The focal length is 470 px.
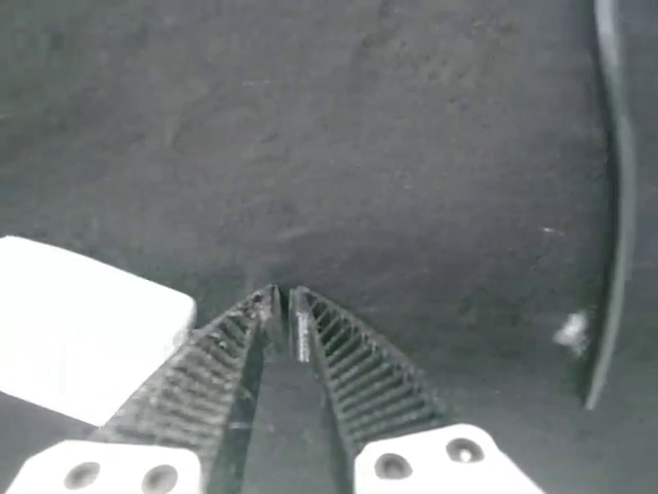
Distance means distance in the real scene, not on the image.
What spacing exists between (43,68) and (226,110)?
0.139 ft

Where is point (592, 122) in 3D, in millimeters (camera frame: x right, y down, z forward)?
(62, -27, 109)

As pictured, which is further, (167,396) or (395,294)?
(395,294)

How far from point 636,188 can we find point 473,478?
82 millimetres

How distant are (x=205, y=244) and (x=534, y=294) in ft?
0.279

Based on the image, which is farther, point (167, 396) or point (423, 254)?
point (423, 254)

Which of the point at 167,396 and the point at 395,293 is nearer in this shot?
the point at 167,396

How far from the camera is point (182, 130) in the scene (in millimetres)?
110

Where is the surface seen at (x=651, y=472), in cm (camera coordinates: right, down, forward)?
(10.0, 7.1, 14.0)

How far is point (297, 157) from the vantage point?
112 millimetres

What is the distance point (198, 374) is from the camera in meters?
0.093

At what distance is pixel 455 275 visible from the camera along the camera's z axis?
0.119 meters

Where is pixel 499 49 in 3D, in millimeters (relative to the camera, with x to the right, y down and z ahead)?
(39, -42, 103)

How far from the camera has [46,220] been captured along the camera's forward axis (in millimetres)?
119

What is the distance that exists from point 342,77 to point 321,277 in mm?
49

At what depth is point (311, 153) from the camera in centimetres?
11.1

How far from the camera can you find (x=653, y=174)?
109mm

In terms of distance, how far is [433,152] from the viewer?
0.110 meters

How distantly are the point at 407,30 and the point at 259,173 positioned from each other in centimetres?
4.6

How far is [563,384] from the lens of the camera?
128mm
